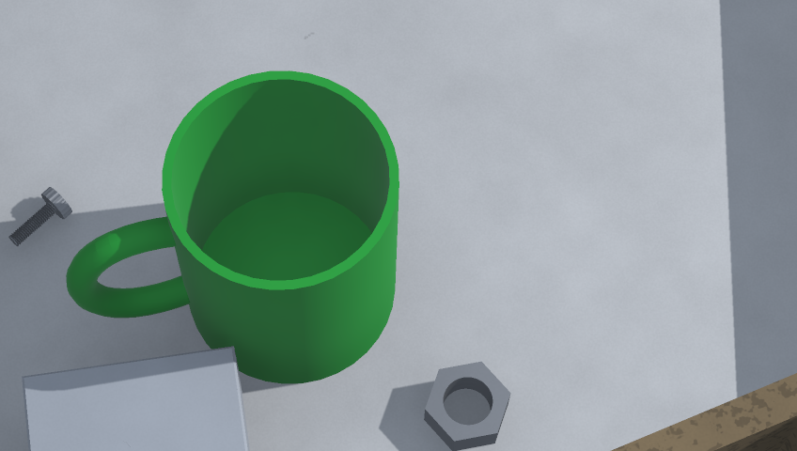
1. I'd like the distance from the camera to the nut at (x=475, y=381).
Around 27.5 in
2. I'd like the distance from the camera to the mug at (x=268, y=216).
Around 28.5 in
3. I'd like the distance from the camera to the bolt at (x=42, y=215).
Around 28.3 in
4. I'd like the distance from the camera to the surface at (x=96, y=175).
Around 28.9 in
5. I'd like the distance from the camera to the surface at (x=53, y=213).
Around 28.4 in
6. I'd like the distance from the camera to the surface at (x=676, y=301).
Around 28.3 in
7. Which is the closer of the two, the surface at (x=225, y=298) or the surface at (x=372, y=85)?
The surface at (x=225, y=298)
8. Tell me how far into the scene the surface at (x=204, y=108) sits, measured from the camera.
Around 25.1 in
